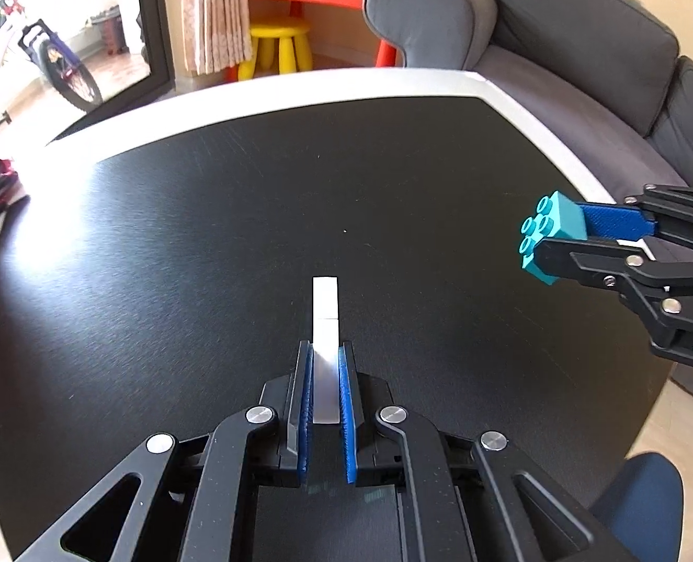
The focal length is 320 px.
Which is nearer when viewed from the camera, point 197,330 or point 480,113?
point 197,330

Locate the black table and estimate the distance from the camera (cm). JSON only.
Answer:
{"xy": [218, 244], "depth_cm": 20.9}

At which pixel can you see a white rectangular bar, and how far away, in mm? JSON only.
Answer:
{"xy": [325, 317], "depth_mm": 120}

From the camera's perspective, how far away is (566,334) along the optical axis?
0.681 ft

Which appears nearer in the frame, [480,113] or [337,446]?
[337,446]

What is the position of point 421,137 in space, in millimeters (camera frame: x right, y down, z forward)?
(80, -150, 307)

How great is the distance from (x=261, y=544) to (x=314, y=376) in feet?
0.354

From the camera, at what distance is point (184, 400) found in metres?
0.154

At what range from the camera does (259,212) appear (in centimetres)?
22.8

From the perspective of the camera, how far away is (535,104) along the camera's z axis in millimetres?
467

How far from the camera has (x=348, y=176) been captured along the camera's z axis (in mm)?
259

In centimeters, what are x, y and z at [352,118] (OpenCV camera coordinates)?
(0.8, -17.2, 31.0)

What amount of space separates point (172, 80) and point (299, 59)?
58.2 cm

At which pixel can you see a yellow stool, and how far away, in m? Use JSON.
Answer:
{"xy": [285, 46], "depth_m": 1.012}

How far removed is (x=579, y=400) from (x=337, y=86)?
1.351 feet

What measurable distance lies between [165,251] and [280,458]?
185 millimetres

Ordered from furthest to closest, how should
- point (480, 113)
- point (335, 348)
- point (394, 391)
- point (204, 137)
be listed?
1. point (480, 113)
2. point (204, 137)
3. point (394, 391)
4. point (335, 348)

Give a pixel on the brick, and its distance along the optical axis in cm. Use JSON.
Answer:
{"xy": [550, 230], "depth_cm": 11.6}

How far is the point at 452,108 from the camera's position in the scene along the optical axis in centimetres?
35.8

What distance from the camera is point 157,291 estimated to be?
18.5 cm

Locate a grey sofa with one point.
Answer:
(584, 51)

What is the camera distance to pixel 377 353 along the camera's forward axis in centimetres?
18.5
